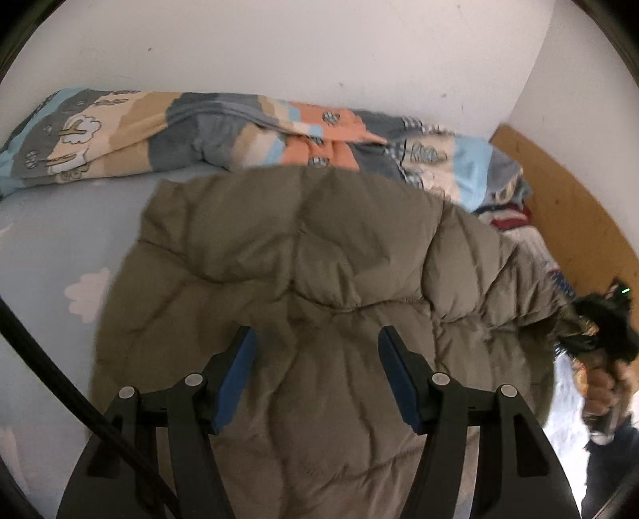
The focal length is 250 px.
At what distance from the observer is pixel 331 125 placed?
519mm

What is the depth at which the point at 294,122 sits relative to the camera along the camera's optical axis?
468 mm

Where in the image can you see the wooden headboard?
(566,208)

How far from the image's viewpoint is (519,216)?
2.201 feet

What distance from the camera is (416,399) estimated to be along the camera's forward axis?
6.3 centimetres

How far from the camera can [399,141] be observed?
1.906 feet

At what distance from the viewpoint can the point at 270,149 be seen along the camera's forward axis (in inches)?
16.85

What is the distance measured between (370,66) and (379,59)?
0.048 meters

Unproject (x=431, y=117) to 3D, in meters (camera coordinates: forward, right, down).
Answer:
(0.856, 0.503, -0.649)

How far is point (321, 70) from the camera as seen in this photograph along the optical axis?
0.676 metres

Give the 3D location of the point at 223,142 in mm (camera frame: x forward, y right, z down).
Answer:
(406, -180, -236)

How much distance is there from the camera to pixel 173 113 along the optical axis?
34.9 centimetres

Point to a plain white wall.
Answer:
(319, 48)

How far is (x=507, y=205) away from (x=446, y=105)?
20.04 inches

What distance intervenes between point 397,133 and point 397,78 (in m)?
0.401

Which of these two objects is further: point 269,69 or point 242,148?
point 269,69

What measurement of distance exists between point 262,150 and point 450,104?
0.932 metres

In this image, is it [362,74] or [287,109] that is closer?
[287,109]

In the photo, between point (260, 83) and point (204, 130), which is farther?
point (260, 83)
